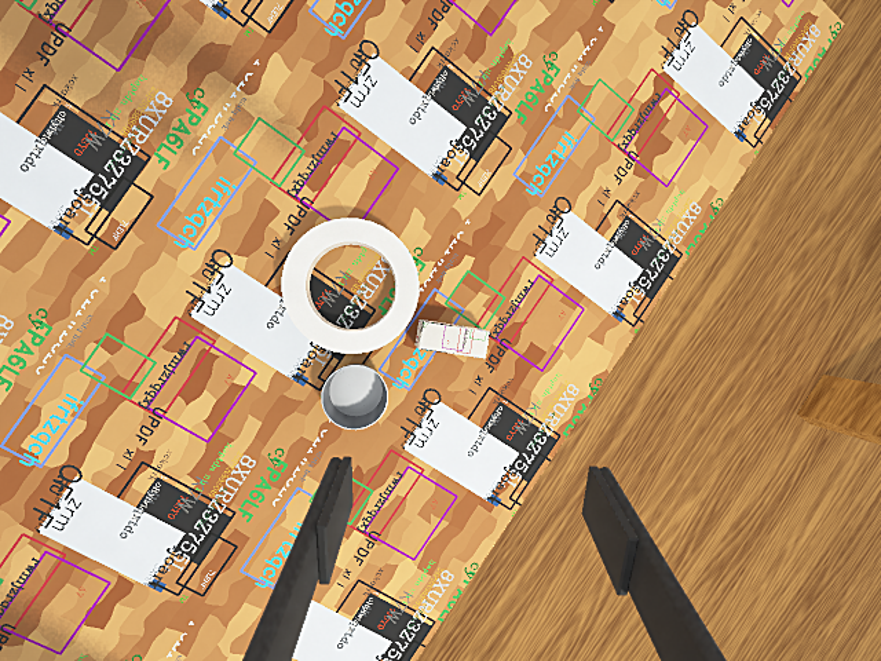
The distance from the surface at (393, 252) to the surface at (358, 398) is 13.6 cm.
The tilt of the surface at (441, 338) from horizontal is 0 deg.
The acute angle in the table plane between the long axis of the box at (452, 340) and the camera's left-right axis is 9 deg.
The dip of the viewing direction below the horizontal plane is 80 deg.
